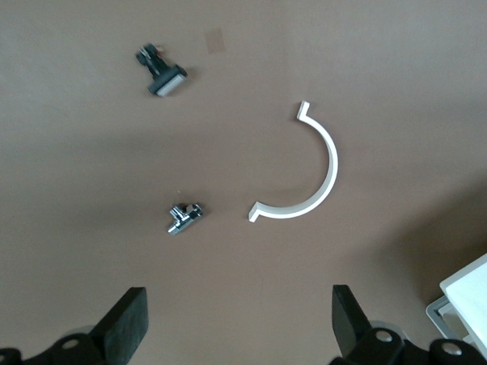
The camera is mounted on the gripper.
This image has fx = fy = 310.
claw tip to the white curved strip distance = 31 centimetres
